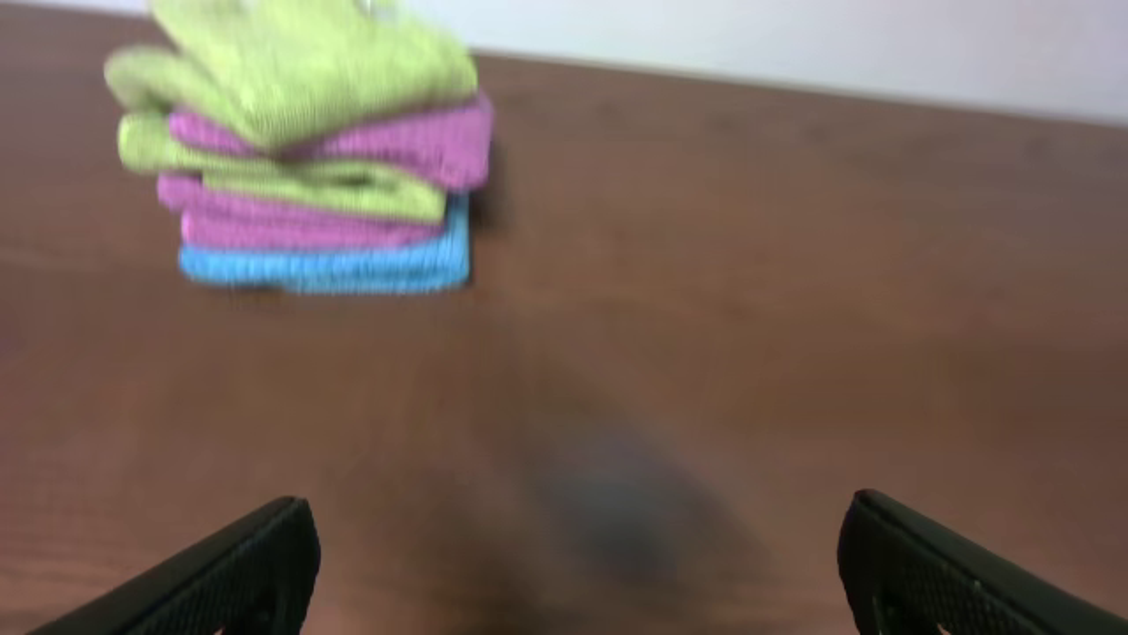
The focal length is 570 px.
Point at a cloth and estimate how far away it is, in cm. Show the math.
Position in the image: (288, 69)
Edge pixels: (106, 74), (474, 74)
Size in the image = 474 - 106 = 368 px
True size ≈ 19.1 cm
Depth = focal length * true size / size in the image = 570 * 19.1 / 368 = 29.6 cm
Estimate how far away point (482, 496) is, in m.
0.27
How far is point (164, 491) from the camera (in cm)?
25.5
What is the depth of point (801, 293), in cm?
38.6
